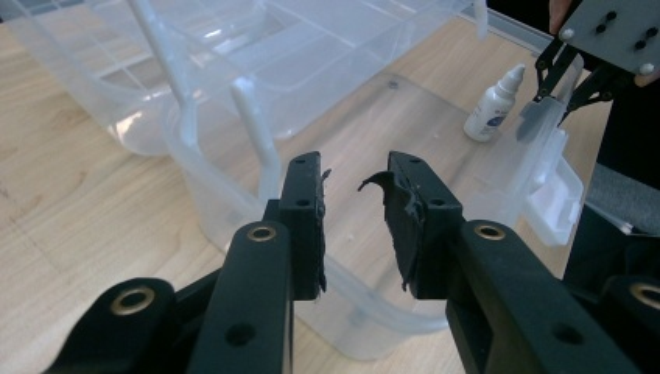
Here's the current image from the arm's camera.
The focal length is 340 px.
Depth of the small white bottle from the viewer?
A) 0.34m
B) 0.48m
A
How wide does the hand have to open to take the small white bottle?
0.03m.
